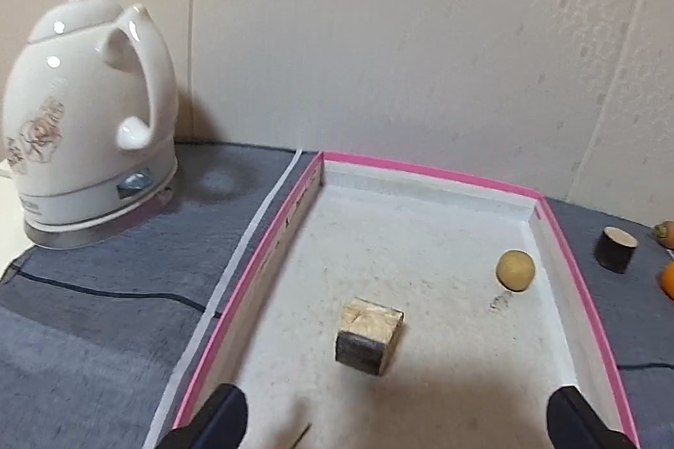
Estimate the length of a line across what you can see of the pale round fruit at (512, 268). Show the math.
Real size ≈ 2.5 cm
Edges: (498, 261), (532, 279)
Size in pixels = sqrt((532 - 498)^2 + (279 - 261)^2) = 38 px
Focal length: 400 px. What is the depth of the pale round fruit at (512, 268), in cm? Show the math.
Depth = focal length * real size / size in pixels = 400 * 2.5 / 38 = 26.3 cm
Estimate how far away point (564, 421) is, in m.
0.09
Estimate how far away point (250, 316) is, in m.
0.19
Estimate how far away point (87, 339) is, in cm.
15.8
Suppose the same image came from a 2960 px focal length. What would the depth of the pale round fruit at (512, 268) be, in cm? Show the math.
Depth = focal length * real size / size in pixels = 2960 * 2.5 / 38 = 194.7 cm
